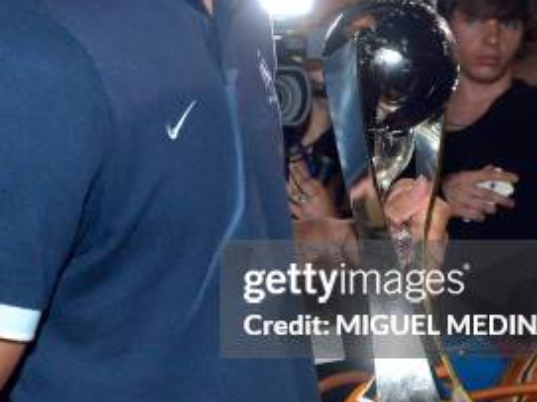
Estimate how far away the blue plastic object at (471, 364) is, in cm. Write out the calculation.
Endpoints: (451, 364), (507, 364)
Physical span: about 6.4 cm
Apparent span = 507 - 451 = 56 px
Focal length: about 970 px
Distance from the camera = focal length * physical span / apparent span = 970 * 6.4 / 56 = 110.9 cm
